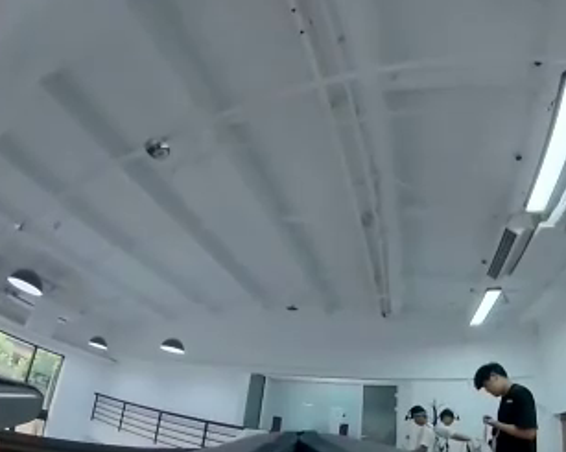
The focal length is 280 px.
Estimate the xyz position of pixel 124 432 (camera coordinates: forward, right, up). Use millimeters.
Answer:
(4809, -3851, -4554)

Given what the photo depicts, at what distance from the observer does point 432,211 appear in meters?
2.817

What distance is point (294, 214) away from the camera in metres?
3.367

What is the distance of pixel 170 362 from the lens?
5.714 metres

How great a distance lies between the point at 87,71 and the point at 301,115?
194.6 centimetres

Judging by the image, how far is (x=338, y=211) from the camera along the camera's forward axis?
317.8 centimetres

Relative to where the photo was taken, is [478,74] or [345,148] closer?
[478,74]

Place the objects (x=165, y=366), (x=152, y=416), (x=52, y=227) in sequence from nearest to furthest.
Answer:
(x=52, y=227) → (x=152, y=416) → (x=165, y=366)

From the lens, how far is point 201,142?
8.926 feet

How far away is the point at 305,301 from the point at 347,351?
1280 mm

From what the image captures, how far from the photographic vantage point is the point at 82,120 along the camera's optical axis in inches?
100.27

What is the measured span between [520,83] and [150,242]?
15.739 feet

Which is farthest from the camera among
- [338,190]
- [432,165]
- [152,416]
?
[152,416]

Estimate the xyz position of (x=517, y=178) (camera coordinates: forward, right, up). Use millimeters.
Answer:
(2195, 2188, 574)

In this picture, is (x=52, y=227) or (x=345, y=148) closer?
(x=345, y=148)

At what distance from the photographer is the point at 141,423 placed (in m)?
4.888

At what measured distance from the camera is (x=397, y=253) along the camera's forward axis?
128.24 inches

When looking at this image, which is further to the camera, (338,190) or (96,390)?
(96,390)

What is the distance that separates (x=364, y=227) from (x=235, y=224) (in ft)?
5.473

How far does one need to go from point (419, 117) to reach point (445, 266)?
2300 mm

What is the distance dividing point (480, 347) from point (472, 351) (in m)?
0.151

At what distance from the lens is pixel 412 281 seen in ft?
12.896

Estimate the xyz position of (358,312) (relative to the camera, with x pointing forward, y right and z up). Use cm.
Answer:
(509.4, 148.7, -166.2)
